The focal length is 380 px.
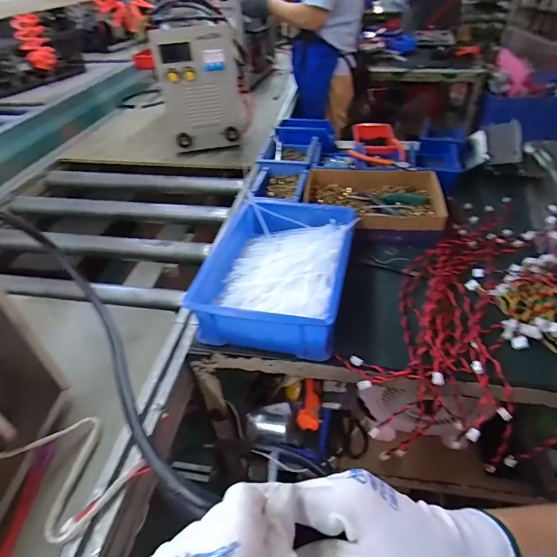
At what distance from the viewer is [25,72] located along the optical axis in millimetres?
1883

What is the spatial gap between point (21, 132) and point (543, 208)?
1671 mm

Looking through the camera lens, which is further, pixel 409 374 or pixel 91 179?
pixel 91 179

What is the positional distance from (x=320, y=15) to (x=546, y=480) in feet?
4.938

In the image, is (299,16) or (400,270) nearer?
(400,270)

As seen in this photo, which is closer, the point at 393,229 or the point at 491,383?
the point at 491,383

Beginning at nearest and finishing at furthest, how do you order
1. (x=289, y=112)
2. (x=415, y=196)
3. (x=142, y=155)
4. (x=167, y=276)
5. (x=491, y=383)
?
1. (x=491, y=383)
2. (x=415, y=196)
3. (x=167, y=276)
4. (x=142, y=155)
5. (x=289, y=112)

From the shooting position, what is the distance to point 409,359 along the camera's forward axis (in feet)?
1.715

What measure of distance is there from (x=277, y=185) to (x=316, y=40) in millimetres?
896

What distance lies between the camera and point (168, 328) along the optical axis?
0.614 m

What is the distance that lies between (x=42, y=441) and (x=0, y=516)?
7.7 centimetres

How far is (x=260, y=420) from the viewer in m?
0.769

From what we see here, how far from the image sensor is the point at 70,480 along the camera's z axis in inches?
17.31

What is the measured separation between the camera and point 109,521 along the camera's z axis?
406mm

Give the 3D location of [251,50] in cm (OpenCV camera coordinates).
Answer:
(-12.4, -105.6, 175.7)

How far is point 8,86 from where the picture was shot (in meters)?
1.842

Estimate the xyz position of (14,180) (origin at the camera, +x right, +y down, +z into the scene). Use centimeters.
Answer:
(-76.0, -28.0, 108.9)

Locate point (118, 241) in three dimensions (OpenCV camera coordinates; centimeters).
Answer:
(-35.2, -8.0, 83.5)

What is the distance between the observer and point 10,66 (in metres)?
1.814

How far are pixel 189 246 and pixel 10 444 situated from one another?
449 mm

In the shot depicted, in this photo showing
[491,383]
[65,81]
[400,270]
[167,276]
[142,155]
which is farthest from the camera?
[65,81]

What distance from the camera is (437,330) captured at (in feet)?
1.783

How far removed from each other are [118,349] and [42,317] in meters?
0.346
